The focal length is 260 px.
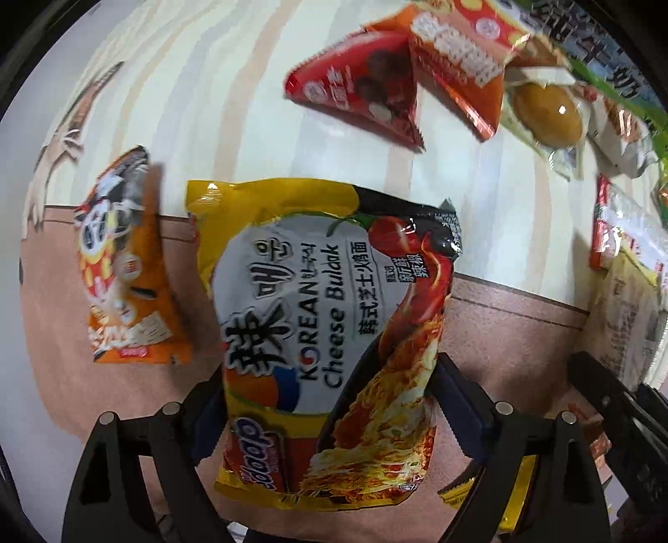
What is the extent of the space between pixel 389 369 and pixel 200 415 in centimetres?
6.8

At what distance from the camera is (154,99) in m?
0.11

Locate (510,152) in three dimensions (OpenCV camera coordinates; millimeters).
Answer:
(105, -79, 112)

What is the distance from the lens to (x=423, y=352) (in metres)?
0.09

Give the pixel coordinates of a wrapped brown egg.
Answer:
[547, 114]

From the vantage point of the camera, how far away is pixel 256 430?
0.08m

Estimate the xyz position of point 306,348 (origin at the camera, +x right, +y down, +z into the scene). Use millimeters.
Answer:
(-10, 22, 84)

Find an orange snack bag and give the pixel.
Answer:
(121, 267)

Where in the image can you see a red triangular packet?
(358, 96)

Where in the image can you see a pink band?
[521,326]

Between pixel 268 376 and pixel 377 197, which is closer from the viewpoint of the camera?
pixel 268 376

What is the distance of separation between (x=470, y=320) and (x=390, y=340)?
0.07 m

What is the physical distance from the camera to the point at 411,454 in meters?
0.09

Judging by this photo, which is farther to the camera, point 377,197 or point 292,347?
point 377,197

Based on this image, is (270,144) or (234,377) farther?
(270,144)

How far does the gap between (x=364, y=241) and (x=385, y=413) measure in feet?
0.23

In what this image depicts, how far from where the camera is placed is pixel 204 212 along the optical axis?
100 millimetres

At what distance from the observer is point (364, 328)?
86mm

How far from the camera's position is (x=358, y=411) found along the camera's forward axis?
0.09 meters

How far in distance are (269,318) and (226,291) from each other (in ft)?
0.06

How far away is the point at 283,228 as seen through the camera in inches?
3.91
